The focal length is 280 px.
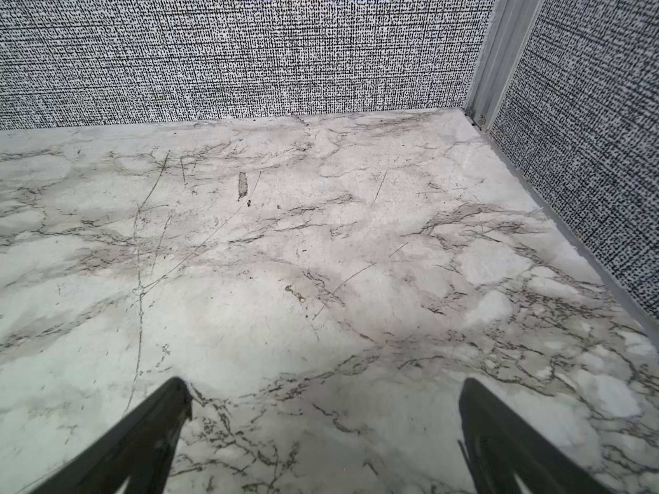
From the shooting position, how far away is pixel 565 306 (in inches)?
7.81

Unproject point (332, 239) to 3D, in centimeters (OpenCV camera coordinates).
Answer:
(0.2, -0.6, 23.9)

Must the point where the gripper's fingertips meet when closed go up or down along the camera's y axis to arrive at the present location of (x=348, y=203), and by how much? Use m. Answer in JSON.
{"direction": "up", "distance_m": 0.087}

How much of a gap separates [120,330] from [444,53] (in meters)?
0.480

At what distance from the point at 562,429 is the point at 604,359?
2.23 inches

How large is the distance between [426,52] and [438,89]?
0.176 ft

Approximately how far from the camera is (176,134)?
1.172 ft

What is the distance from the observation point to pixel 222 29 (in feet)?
1.151

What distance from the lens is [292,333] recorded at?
0.616 feet

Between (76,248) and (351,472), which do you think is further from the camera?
(76,248)

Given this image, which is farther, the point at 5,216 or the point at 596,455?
the point at 5,216

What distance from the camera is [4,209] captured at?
0.268 metres

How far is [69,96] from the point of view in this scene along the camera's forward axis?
0.384m

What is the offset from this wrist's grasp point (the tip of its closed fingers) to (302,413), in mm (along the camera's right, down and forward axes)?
(-12, 40, 63)

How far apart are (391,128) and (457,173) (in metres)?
0.112

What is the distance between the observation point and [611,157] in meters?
0.261

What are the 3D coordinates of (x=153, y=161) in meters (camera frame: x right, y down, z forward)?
(-0.208, -0.095, 0.319)

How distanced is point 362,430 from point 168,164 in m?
0.317

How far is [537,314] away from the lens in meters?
0.195

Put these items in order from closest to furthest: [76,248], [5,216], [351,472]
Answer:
1. [351,472]
2. [76,248]
3. [5,216]

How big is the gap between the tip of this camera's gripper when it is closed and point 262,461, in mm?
81

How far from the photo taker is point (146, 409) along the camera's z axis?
78 millimetres

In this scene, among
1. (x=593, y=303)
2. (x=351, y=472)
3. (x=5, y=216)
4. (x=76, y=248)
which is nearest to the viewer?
(x=351, y=472)

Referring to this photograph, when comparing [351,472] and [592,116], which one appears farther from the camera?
[592,116]

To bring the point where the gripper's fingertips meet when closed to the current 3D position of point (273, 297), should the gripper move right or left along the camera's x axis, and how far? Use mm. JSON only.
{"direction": "left", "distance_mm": 39}

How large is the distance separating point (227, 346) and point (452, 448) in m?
0.141

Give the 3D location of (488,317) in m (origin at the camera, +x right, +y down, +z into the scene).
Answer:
(0.109, 0.045, 0.194)
